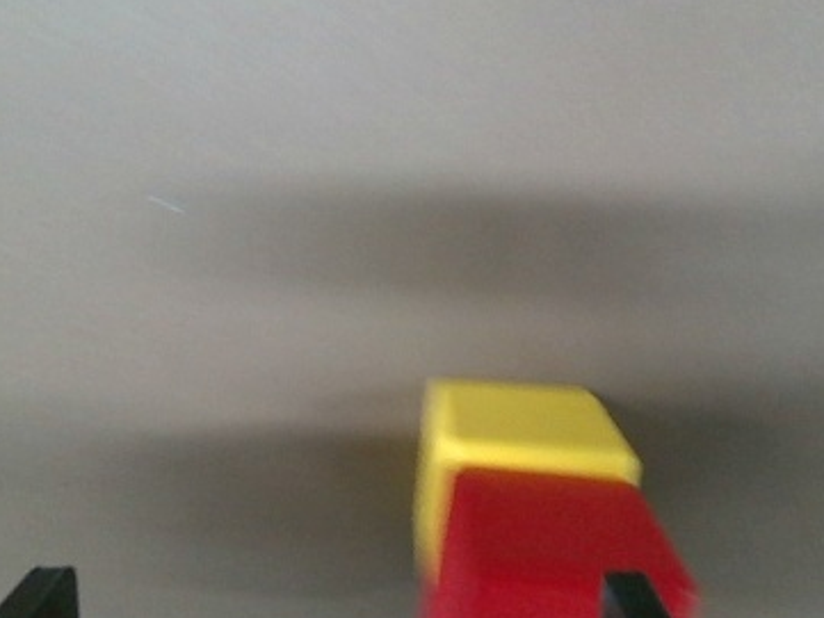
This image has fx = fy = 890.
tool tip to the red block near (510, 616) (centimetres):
4
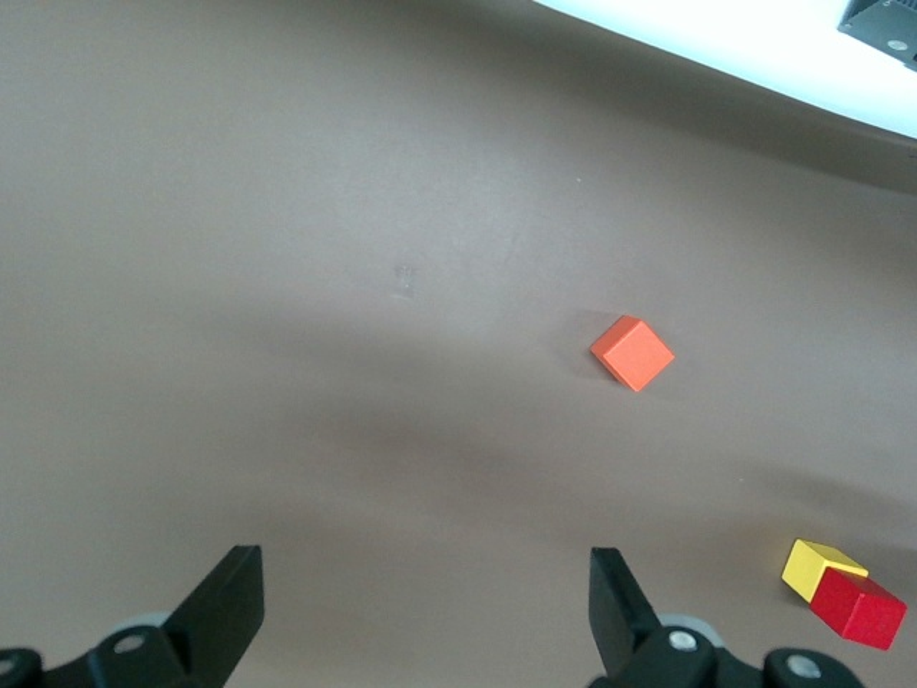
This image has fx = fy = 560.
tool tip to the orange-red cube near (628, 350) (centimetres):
39
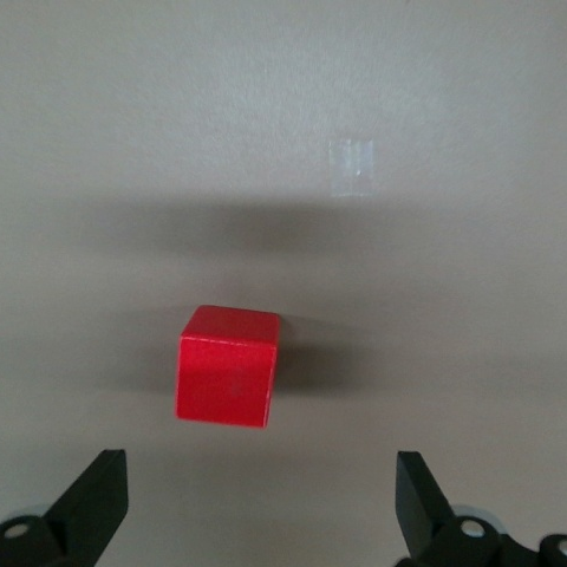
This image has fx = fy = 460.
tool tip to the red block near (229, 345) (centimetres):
8
